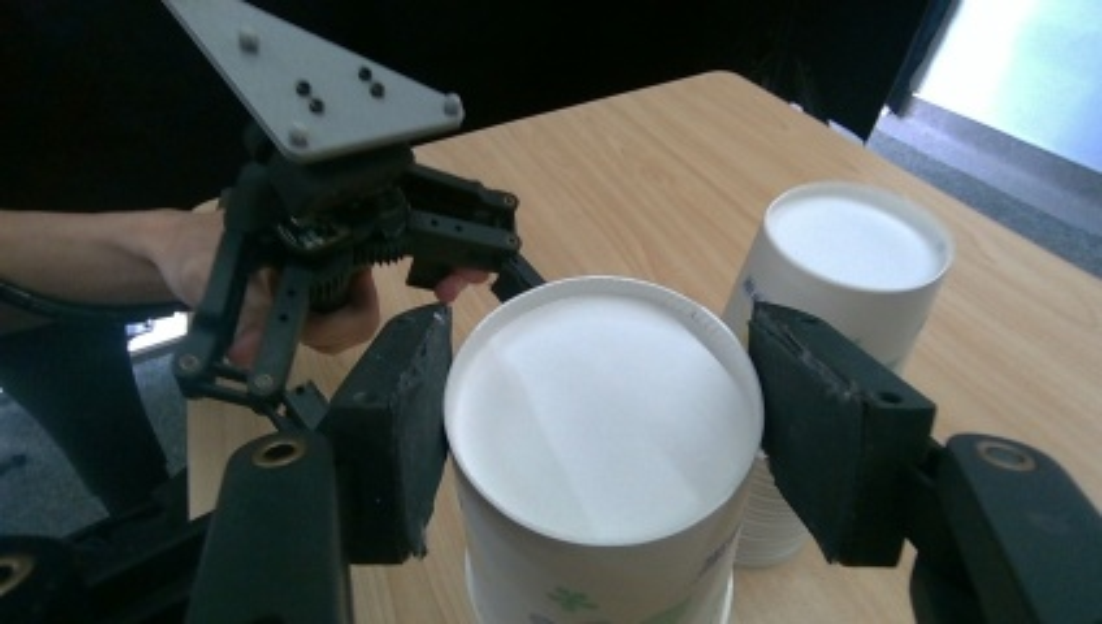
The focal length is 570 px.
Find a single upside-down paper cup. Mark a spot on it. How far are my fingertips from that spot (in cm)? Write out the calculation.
Where the fingertips would meet: at (594, 344), depth ≈ 11.2 cm
Single upside-down paper cup: at (599, 456), depth ≈ 8.0 cm
Forward = object depth − fingertip depth = 8.0 − 11.2 = -3.2 cm
Right of the fingertips ≈ -0.2 cm
Down from the fingertips ≈ 1.4 cm
Total distance = √(forward² + right² + down²) = √((-3.2)² + (-0.2)² + 1.4²) = 3.5 cm
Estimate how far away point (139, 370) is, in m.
1.242
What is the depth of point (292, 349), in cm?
18.8
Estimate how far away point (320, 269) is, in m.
0.206
